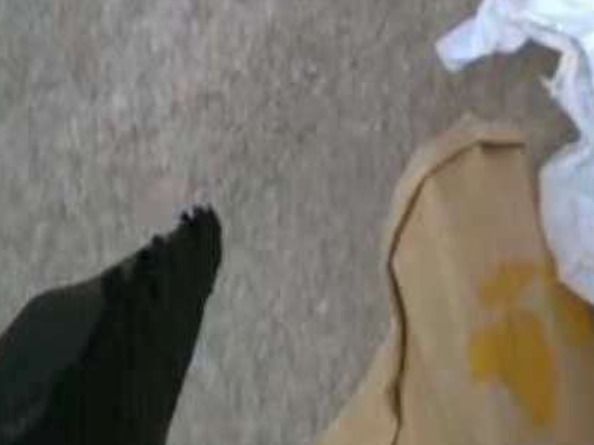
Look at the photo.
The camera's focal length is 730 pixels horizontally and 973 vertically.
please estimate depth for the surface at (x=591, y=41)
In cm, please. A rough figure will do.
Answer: 18 centimetres
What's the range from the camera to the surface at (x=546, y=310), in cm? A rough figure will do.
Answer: 15 centimetres
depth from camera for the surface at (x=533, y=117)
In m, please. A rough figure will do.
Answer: 0.21 metres
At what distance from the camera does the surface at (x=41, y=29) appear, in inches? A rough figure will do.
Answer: 13 inches
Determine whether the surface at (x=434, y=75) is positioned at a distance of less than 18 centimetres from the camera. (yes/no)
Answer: No
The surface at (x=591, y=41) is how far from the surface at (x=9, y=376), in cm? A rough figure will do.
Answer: 15 centimetres
